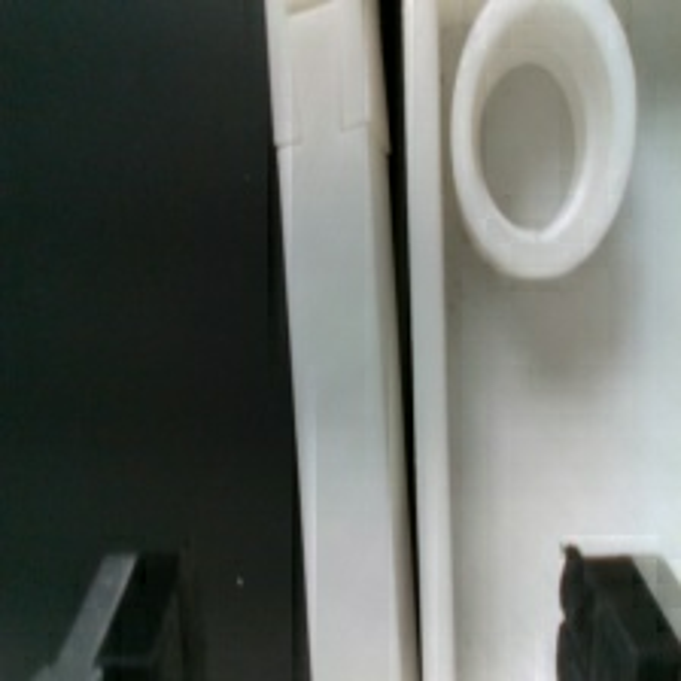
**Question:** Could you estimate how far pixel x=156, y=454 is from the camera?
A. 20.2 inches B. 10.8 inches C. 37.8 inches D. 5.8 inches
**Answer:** D.

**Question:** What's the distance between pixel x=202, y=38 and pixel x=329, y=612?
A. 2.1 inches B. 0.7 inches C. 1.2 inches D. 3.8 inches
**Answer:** D.

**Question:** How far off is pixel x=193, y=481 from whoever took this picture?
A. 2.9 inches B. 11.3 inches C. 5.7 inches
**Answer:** C.

